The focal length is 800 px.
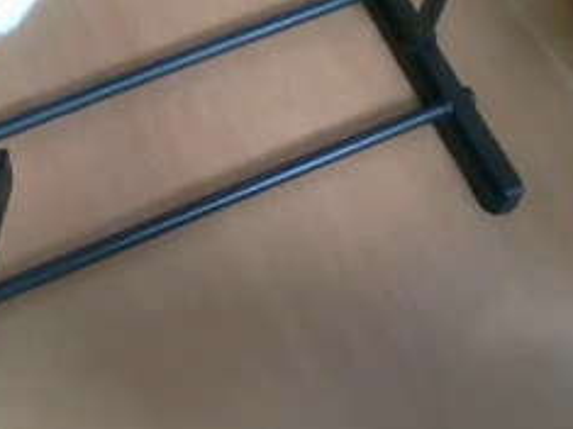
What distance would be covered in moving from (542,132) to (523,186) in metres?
0.069

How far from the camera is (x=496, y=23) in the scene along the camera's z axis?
92.3cm

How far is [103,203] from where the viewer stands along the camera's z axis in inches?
32.12

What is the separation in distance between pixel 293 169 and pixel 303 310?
14.5 centimetres

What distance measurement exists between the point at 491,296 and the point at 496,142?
0.511 ft

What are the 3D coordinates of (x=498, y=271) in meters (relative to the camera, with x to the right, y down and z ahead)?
(0.208, 0.056, 0.814)

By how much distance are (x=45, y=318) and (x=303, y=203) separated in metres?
0.282

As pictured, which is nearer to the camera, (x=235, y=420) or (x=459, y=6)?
(x=235, y=420)

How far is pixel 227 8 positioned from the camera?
2.984ft

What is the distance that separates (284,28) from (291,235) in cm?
24.0

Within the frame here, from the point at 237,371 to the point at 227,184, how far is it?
7.62 inches

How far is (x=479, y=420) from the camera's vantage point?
761mm

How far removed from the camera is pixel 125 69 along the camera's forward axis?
0.875 meters

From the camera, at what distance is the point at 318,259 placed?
809 millimetres

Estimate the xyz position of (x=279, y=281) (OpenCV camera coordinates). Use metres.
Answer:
(-0.010, 0.065, 0.798)

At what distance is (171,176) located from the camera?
83.1cm

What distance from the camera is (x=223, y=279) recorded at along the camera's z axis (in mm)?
796

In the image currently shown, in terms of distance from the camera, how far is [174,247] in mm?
805

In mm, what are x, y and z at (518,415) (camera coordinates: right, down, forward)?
(213, 186, 764)
